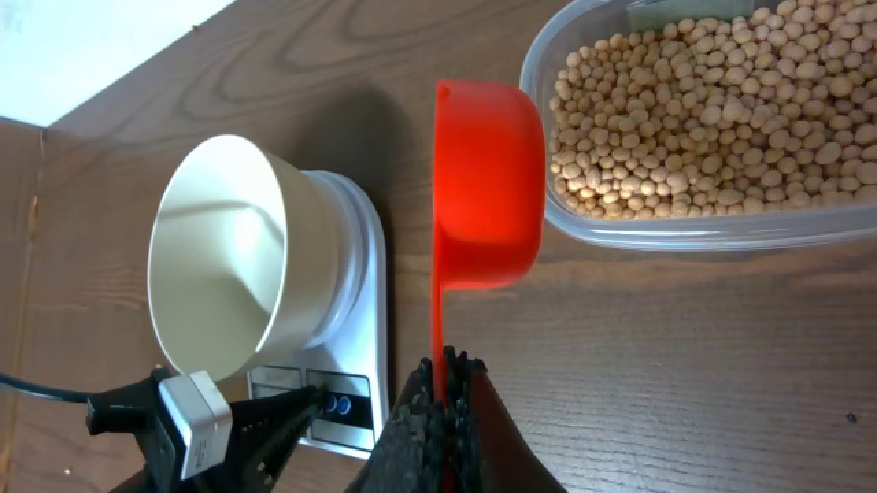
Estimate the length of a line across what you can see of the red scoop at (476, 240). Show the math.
Physical span ≈ 2.4 cm
Endpoints: (434, 240), (539, 242)
Apparent span = √((539 - 434)² + (242 - 240)²) = 105 px
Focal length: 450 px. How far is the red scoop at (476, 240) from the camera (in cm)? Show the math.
Distance from the camera = focal length × physical span / apparent span = 450 × 2.4 / 105 = 10.3 cm
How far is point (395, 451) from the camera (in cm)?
6.6
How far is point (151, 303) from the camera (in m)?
0.34
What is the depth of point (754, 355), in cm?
21.3
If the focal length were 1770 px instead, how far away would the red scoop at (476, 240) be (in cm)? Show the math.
Distance from the camera = focal length × physical span / apparent span = 1770 × 2.4 / 105 = 40.5 cm
